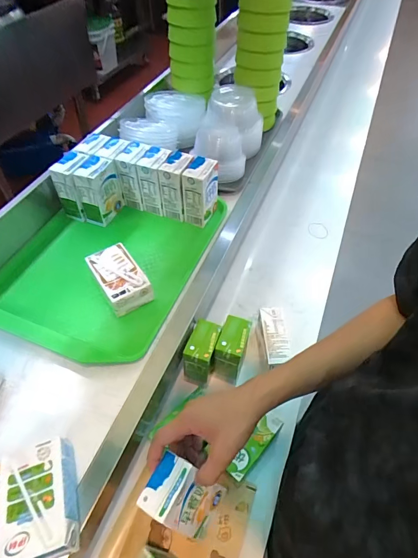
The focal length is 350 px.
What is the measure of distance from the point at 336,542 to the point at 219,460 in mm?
146

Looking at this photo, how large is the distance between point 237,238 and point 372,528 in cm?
57.4

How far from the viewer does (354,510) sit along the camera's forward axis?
252mm

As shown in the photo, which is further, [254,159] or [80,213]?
[254,159]

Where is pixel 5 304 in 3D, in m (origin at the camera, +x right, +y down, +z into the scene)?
(-0.314, 0.039, 0.546)

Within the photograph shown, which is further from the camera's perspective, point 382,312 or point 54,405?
point 54,405

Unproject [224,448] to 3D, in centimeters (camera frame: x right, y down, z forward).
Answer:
(1.7, 18.0, 37.5)

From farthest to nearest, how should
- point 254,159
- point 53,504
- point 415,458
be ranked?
1. point 254,159
2. point 53,504
3. point 415,458

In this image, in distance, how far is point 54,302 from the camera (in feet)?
1.857

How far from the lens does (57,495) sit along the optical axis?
0.359m

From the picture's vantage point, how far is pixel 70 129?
200.0 cm

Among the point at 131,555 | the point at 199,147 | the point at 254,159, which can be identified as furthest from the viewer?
the point at 254,159

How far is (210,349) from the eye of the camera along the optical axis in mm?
526

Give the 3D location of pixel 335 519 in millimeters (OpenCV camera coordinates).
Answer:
(94, 178, 262)

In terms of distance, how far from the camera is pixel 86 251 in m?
0.629

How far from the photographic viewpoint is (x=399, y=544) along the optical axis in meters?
0.212

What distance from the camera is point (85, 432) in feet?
1.472

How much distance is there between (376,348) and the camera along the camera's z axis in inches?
14.99

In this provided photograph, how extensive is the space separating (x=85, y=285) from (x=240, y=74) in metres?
0.577

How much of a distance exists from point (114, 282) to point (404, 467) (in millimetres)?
425

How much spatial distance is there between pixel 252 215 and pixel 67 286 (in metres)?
0.424

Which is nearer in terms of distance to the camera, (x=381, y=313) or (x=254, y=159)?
(x=381, y=313)

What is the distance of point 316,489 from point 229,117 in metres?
0.664
